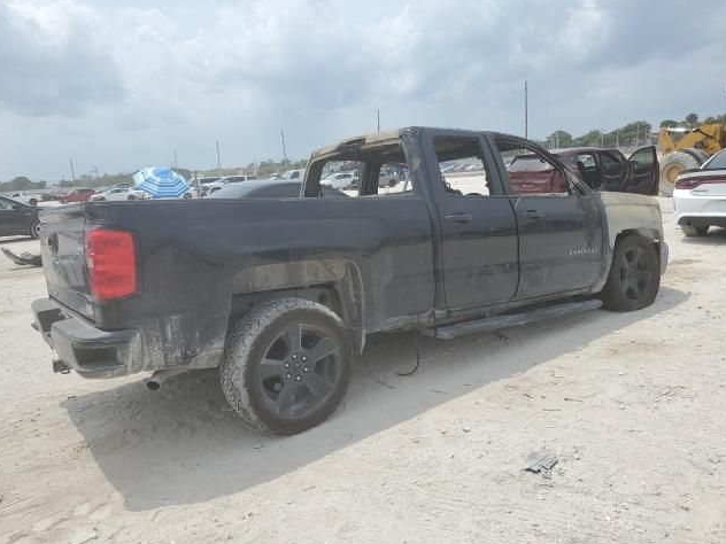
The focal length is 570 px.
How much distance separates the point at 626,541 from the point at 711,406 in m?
1.55

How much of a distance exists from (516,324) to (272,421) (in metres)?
2.13

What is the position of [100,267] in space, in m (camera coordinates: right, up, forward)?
(-1.29, 0.02, 2.79)

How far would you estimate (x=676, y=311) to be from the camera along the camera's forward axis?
5.53 metres

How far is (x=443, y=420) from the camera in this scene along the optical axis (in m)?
3.47

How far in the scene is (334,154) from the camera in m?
5.15

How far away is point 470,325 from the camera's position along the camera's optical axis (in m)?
4.21

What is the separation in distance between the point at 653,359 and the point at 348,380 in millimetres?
2352

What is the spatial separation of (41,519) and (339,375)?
1689mm

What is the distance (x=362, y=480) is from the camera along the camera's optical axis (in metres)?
2.86

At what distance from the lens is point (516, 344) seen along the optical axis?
15.9 ft

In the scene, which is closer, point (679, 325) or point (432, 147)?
point (432, 147)

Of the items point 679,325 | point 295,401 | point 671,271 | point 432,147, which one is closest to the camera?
point 295,401

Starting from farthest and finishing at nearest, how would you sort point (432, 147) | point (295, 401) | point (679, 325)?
point (679, 325) → point (432, 147) → point (295, 401)

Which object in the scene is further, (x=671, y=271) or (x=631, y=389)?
(x=671, y=271)

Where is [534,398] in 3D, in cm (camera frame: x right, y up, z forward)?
(111, -82, 370)

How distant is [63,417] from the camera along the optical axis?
3855 millimetres

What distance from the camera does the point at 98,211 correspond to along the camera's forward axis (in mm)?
2810

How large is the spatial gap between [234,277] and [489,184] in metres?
2.37

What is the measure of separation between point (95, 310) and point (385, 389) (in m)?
2.01

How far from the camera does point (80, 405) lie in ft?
13.2

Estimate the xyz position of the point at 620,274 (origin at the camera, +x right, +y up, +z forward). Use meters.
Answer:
(2.49, -0.03, 5.52)

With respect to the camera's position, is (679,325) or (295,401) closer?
(295,401)
